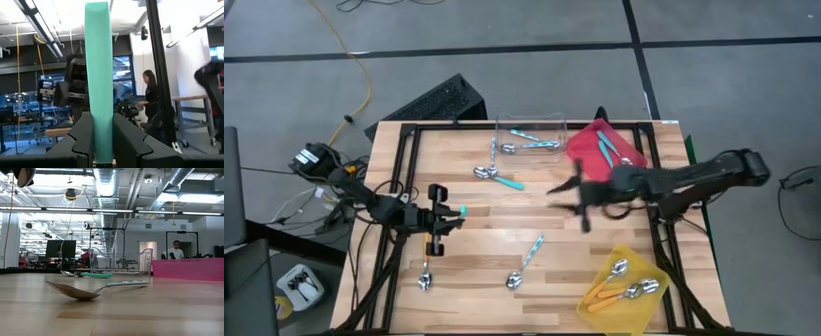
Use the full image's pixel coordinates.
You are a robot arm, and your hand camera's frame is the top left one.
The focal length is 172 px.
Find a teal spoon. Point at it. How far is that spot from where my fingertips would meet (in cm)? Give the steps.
Where the fingertips would meet: pixel (102, 121), depth ≈ 11.0 cm
Teal spoon: pixel (98, 74), depth ≈ 9.1 cm
Ahead = object depth − fingertip depth = 9.1 − 11.0 = -1.9 cm
Right of the fingertips ≈ -0.4 cm
Down from the fingertips ≈ -2.8 cm
Total distance = √(ahead² + right² + down²) = √((-1.9)² + (-0.4)² + (-2.8)²) = 3.4 cm
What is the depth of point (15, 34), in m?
4.42
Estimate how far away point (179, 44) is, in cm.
423.5
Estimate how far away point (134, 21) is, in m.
4.26
